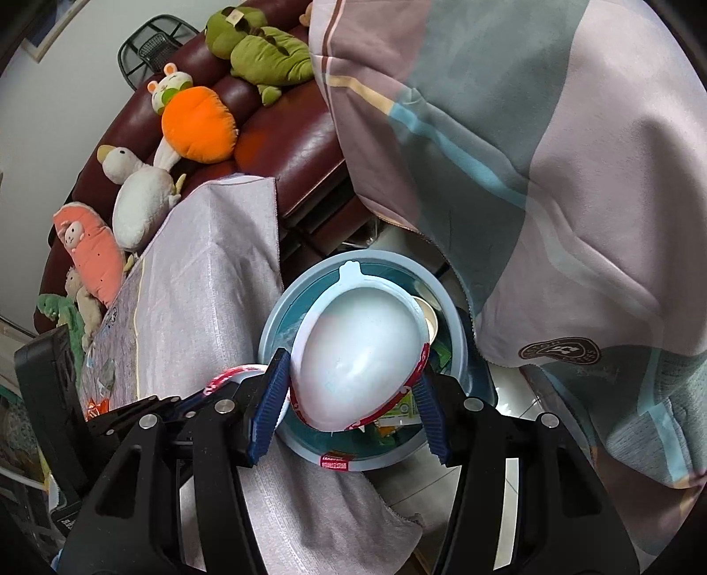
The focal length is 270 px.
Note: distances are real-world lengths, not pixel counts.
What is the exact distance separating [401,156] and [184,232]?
1.307ft

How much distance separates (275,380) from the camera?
91 millimetres

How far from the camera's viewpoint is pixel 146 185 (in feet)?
1.943

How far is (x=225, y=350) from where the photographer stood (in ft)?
0.848

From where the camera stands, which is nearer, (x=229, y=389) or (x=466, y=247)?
(x=229, y=389)

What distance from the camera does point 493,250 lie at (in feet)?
0.630

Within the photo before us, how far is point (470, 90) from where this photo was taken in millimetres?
117

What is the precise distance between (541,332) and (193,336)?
35.5 cm

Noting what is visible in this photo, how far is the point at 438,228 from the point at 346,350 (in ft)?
0.816

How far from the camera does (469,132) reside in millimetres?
133

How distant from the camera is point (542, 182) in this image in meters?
0.096

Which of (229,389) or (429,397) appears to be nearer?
(429,397)

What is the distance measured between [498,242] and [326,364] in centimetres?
14.9

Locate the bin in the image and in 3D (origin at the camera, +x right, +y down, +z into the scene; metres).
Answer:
(269, 335), at (-0.096, 0.061, 0.314)

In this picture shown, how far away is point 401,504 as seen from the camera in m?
0.494

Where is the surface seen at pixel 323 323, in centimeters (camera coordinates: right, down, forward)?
(-1.1, 1.7, 11.5)

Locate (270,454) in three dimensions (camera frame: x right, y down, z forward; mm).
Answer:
(-72, 153, 204)

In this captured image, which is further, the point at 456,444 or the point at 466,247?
the point at 466,247
